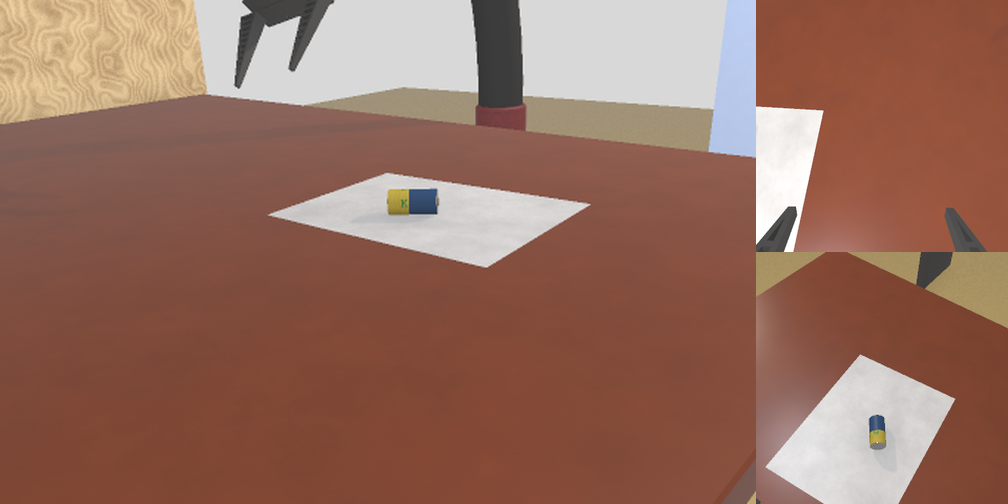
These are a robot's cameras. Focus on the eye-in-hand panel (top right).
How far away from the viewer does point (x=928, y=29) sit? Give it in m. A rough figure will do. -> Approx. 0.32 meters
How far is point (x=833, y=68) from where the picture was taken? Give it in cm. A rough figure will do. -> Approx. 33 centimeters
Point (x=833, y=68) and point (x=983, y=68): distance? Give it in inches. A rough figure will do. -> Approx. 8 inches
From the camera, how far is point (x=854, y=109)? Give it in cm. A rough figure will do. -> Approx. 31 centimeters
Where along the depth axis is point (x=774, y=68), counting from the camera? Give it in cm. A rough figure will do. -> Approx. 35 centimeters
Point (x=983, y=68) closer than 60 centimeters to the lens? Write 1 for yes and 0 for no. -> 1
